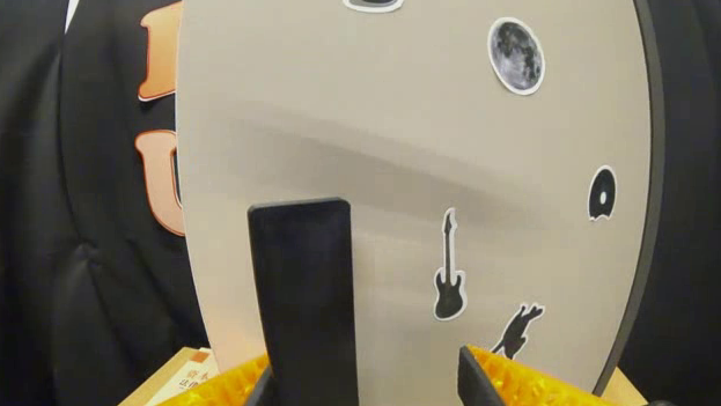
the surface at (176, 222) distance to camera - 76.8 cm
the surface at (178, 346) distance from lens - 81.7 cm
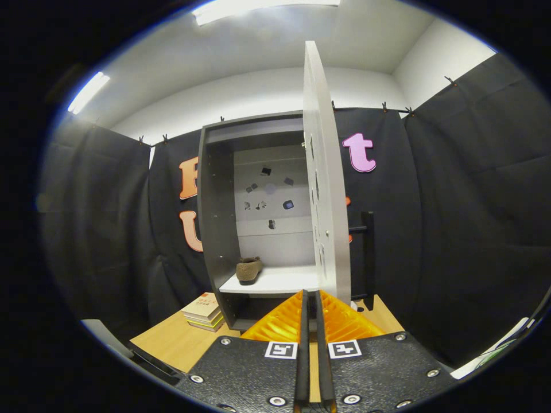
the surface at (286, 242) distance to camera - 77.9 cm
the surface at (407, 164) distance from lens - 84.5 cm
